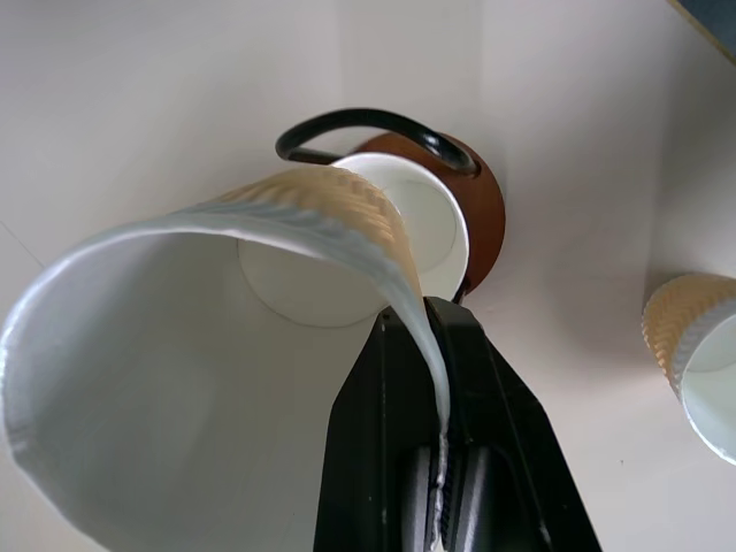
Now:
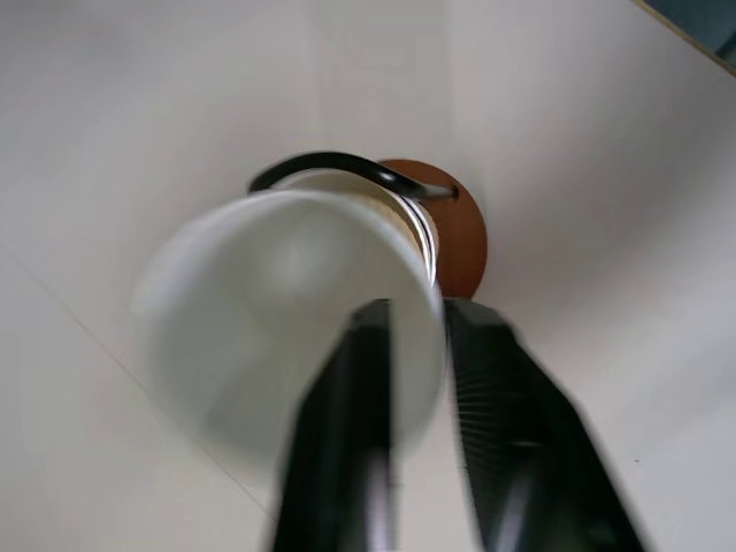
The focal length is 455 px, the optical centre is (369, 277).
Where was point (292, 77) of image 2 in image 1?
[314, 34]
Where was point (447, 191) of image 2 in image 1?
[473, 165]
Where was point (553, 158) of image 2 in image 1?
[580, 140]
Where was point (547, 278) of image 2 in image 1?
[562, 263]
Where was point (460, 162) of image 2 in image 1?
[484, 138]
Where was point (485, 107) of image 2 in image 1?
[516, 82]
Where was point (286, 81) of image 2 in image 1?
[308, 37]
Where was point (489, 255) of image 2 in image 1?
[505, 236]
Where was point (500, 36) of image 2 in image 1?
[539, 7]
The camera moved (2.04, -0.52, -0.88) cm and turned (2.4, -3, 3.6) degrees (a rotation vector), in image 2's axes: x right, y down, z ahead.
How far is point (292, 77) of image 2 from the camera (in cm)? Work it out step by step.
In image 1: (314, 34)
Lens distortion: small
With the camera's turn undone = (314, 34) rotated by (-2.4, 3, -3.6) degrees = (325, 62)
Disparity in x = 325 - 292 = 33 px
Pixels from centre = 325 - 369 = -44 px
Depth = (focal length · move right - pixels from centre · move ahead) / disparity = (455 · 2.04 - (-44) · (-0.88)) / 33 = (928.2 - 38.72) / 33 = 889.48 / 33 = 27.0 cm
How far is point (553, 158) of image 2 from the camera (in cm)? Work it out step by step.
In image 1: (580, 140)
Lens distortion: small
With the camera's turn undone = (580, 140) rotated by (-2.4, 3, -3.6) degrees = (598, 143)
Disparity in x = 598 - 553 = 45 px
Pixels from centre = 598 - 369 = 229 px
Depth = (focal length · move right - pixels from centre · move ahead) / disparity = (455 · 2.04 - 229 · (-0.88)) / 45 = (928.2 - (-201.52)) / 45 = 1129.72 / 45 = 25.1 cm
